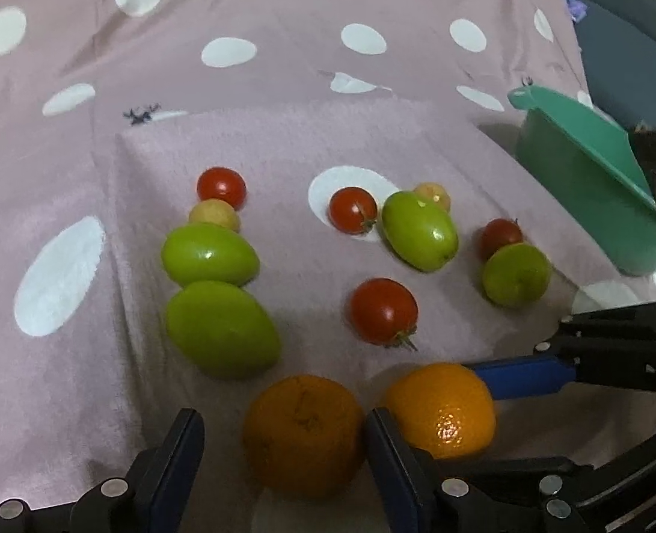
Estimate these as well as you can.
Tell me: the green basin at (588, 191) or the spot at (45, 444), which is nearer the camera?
the spot at (45, 444)

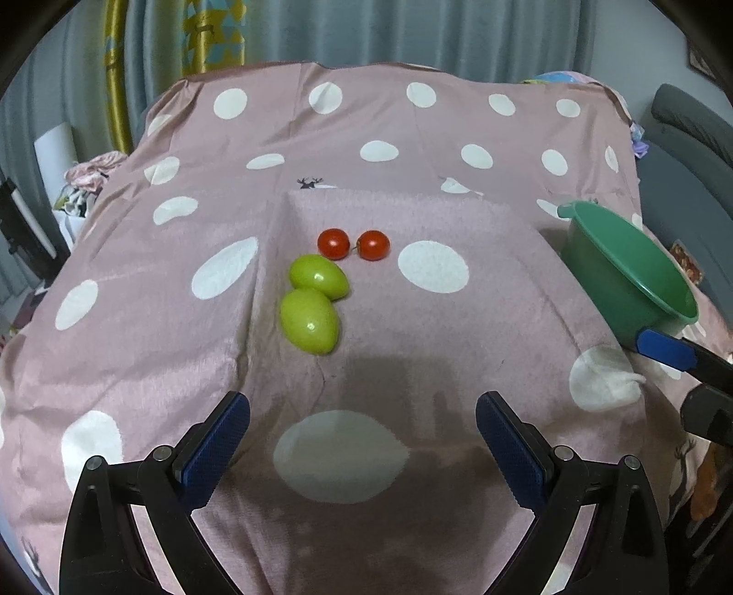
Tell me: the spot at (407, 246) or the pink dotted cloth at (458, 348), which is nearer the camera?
the pink dotted cloth at (458, 348)

